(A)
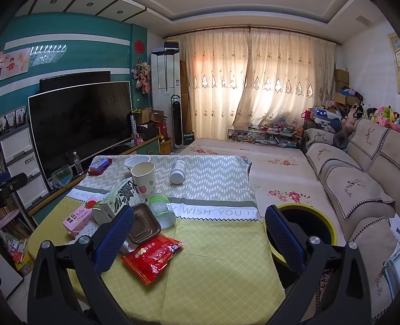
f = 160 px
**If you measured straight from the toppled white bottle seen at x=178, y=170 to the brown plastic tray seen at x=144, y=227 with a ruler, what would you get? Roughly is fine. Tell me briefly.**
They're about 0.2 meters apart.

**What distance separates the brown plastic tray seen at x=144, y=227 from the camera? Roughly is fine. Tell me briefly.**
Approximately 0.3 meters.

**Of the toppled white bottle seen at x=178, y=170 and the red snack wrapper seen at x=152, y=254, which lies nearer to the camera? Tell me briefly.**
Going with the red snack wrapper.

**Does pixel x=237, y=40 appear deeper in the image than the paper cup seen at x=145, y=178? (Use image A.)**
Yes

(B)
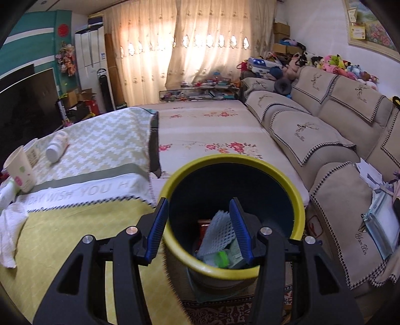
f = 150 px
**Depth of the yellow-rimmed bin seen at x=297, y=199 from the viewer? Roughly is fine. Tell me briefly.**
It's about 0.2 meters away.

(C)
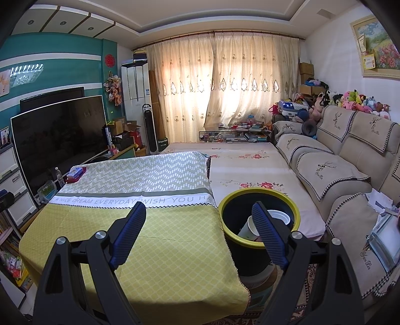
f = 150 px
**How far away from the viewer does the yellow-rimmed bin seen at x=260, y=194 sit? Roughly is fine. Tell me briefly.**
The yellow-rimmed bin seen at x=260, y=194 sits about 0.5 meters away.

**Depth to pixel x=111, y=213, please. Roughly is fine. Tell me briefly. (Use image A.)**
Estimated at 0.3 meters.

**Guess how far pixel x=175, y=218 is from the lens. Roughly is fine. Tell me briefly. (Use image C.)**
I'd estimate 0.3 meters.

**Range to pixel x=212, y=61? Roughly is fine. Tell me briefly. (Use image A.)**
2.5 meters or so.

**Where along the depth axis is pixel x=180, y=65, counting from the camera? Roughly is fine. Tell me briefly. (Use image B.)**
Close to 2.3 meters.

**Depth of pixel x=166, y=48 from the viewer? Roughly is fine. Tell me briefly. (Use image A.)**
It's 2.2 meters away.

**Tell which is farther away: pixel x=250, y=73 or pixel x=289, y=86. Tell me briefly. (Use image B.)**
Pixel x=250, y=73 is farther.

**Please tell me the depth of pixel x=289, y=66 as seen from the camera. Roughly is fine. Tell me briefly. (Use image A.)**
I'd estimate 2.1 meters.

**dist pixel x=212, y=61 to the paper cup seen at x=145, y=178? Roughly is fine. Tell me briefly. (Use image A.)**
It comes to 2.9 meters.

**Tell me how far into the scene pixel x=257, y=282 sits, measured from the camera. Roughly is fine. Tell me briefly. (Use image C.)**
Depth: 0.4 meters.

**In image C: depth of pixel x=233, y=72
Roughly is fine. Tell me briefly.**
Roughly 2.4 meters from the viewpoint.

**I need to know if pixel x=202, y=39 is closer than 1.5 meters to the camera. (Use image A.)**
No

